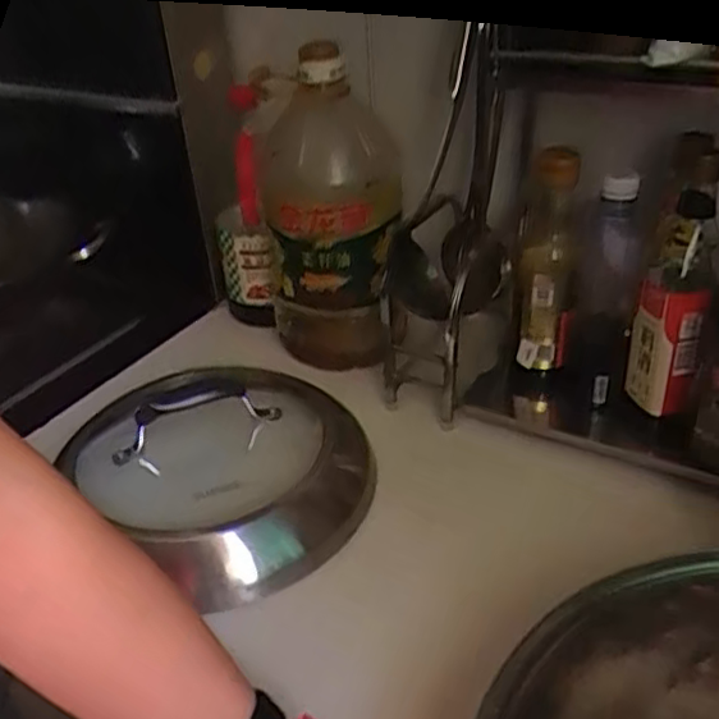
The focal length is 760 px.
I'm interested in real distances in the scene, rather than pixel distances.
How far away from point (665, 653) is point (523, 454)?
0.285 meters

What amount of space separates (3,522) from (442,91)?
21.20 inches

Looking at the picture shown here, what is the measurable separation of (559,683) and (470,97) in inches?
19.26

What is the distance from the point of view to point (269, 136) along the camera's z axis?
2.667ft

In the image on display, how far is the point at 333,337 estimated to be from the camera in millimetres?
853

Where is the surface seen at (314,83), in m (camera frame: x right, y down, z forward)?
(-0.044, -0.268, 0.741)

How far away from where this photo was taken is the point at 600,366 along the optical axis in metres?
0.758

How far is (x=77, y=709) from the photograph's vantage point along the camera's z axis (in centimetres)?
35.6

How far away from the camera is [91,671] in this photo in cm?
34.8

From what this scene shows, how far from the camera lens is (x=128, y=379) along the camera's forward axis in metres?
1.182

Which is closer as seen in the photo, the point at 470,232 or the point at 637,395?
the point at 637,395

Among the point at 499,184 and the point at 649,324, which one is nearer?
the point at 649,324

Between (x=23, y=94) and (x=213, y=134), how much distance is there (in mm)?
233

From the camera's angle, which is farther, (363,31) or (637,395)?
(363,31)

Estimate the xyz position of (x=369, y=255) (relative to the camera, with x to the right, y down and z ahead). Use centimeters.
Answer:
(1.0, -10.9, 79.8)

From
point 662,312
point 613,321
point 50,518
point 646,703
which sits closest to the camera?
point 50,518

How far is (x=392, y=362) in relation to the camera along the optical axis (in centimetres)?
79.8

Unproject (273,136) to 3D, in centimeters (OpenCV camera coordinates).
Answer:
(-9.1, -23.6, 80.6)

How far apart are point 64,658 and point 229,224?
2.107 ft

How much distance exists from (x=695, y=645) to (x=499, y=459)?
11.89 inches

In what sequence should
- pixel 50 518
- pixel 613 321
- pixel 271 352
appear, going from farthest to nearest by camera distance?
pixel 271 352
pixel 613 321
pixel 50 518

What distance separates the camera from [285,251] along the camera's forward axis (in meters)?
0.820

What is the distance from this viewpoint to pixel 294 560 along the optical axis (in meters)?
0.676
